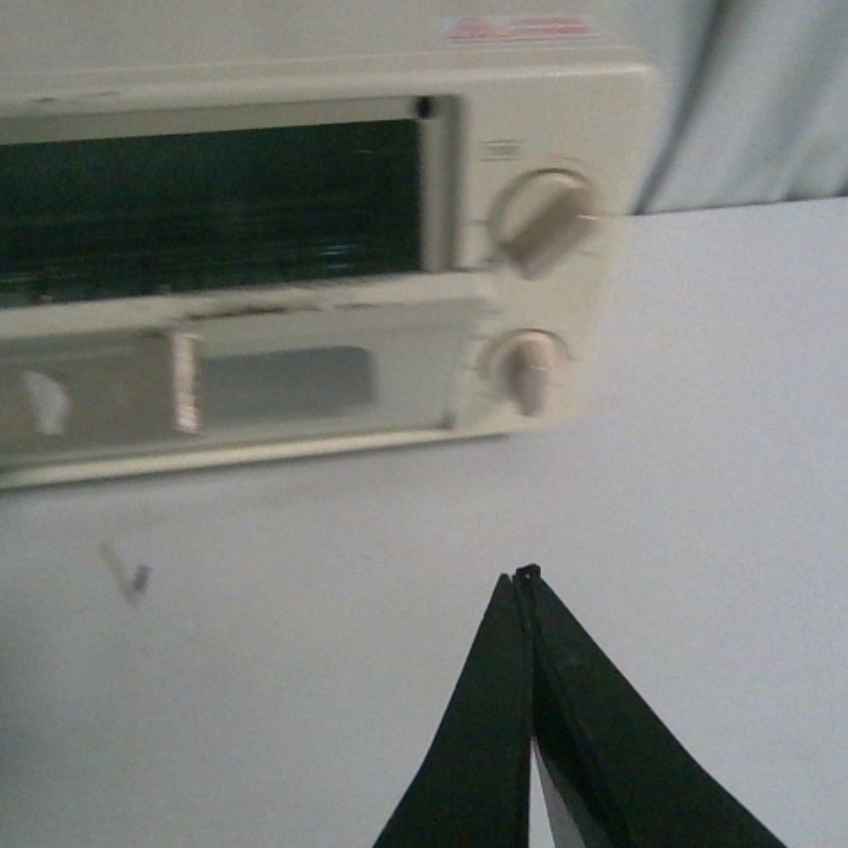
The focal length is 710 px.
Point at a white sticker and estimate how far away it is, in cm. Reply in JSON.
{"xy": [463, 30], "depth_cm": 22.5}
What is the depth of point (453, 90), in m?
0.212
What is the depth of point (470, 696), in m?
0.074
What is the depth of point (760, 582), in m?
0.322
